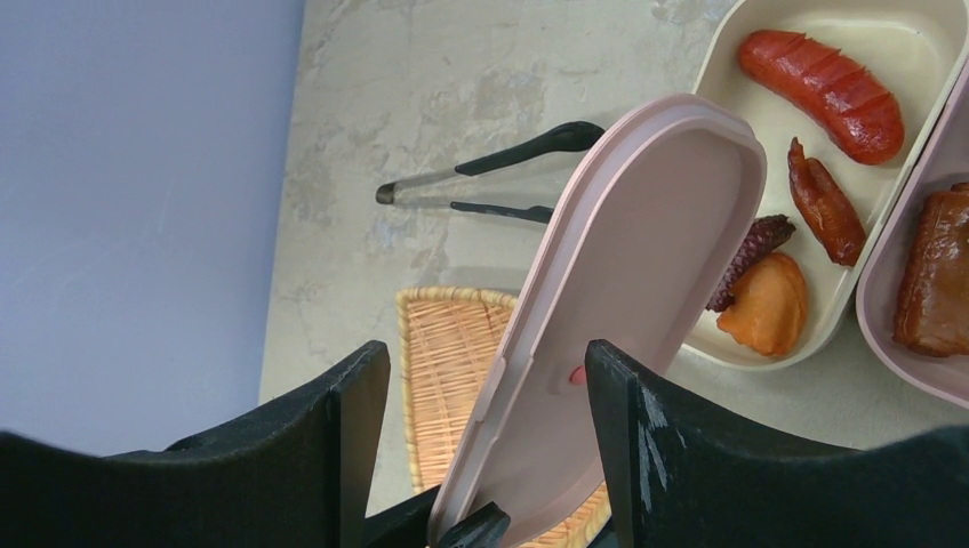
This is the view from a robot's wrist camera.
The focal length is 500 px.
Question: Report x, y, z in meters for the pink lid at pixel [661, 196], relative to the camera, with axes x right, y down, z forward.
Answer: (0.050, -0.025, 0.147)

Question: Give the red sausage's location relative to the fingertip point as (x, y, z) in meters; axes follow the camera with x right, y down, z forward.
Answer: (0.150, -0.129, 0.089)

